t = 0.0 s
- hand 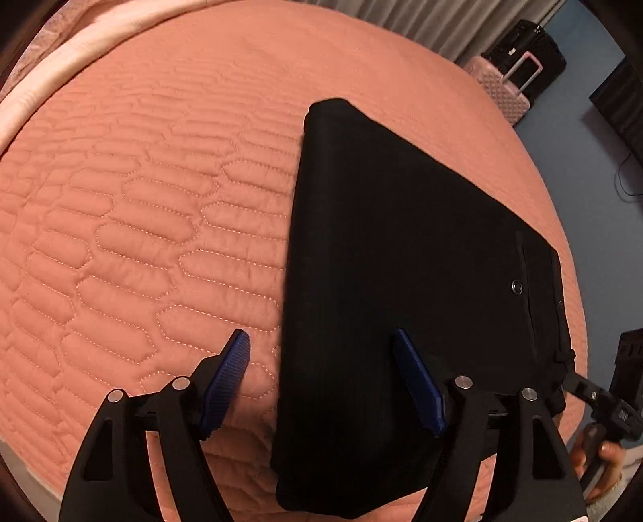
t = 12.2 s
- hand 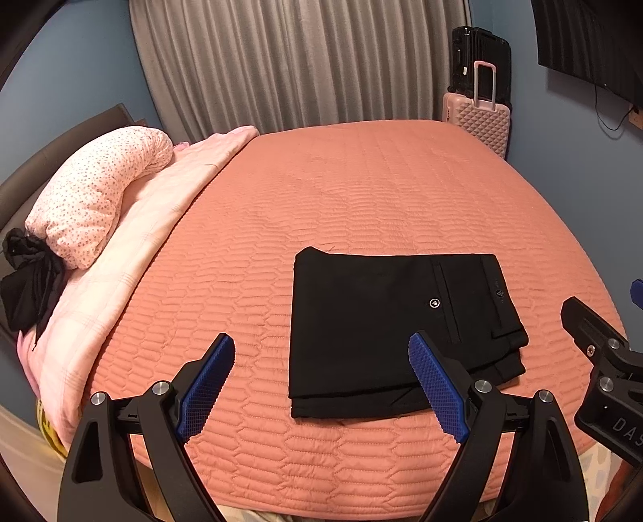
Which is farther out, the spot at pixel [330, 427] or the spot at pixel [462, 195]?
spot at pixel [462, 195]
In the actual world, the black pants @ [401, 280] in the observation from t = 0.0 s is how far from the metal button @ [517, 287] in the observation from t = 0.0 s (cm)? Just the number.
14.9
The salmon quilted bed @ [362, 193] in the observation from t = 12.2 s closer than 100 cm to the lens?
Yes.
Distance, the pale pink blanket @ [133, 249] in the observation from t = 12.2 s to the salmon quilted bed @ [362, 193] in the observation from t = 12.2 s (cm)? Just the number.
62.3
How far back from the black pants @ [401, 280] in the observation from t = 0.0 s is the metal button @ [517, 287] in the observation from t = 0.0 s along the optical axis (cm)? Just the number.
4.4
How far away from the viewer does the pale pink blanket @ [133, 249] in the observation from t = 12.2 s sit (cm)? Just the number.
51.8
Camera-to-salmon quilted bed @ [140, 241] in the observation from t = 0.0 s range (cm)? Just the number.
11.9
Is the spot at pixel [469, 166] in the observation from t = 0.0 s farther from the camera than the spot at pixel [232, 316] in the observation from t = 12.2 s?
No.
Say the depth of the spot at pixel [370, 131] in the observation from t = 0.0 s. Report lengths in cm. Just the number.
19.5
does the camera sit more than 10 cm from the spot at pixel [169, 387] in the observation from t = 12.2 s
No.
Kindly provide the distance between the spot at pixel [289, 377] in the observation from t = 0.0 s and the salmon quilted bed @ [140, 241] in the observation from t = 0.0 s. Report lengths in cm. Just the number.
11.6
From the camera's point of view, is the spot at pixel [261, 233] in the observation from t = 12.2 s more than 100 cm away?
No.
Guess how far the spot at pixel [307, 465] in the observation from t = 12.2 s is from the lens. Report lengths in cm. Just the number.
22.2
